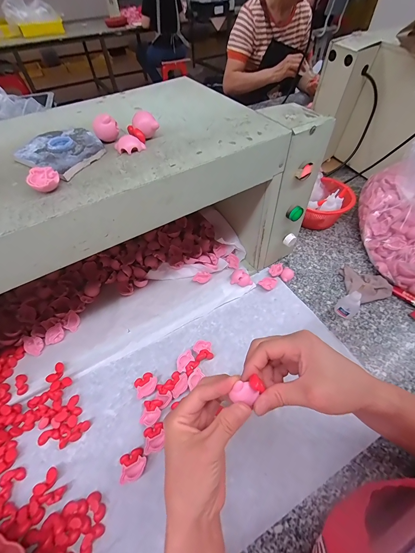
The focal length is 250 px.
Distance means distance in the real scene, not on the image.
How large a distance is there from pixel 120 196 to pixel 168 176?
5.6 cm

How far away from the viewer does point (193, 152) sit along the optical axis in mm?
297

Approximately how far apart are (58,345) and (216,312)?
291 millimetres

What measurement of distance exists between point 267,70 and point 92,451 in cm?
132.9

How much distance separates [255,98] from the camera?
47.88 inches

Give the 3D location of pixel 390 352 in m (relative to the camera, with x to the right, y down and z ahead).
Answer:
(0.318, 0.131, 0.433)

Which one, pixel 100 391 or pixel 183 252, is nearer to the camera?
pixel 100 391

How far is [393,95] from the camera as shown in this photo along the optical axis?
0.61 m

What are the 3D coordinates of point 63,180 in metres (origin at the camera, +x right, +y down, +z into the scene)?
(-0.151, -0.101, 0.263)

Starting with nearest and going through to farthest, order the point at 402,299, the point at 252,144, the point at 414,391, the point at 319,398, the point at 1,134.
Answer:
the point at 319,398 → the point at 252,144 → the point at 1,134 → the point at 414,391 → the point at 402,299

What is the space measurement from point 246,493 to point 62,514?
9.17 inches

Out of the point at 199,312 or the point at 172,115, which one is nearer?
the point at 172,115

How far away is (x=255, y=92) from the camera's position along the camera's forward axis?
119.7cm

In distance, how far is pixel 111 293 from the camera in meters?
0.50

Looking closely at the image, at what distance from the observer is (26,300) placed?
1.533ft

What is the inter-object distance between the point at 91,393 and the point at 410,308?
602mm

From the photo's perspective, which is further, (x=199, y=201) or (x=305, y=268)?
(x=305, y=268)

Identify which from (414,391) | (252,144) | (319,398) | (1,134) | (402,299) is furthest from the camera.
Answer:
(402,299)

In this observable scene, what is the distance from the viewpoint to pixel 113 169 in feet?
0.91

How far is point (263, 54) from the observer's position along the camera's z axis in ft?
3.58

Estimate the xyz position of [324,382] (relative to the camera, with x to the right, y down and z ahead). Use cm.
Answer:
(10.1, 9.1, 21.4)

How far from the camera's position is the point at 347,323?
469mm

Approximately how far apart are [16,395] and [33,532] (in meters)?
0.18
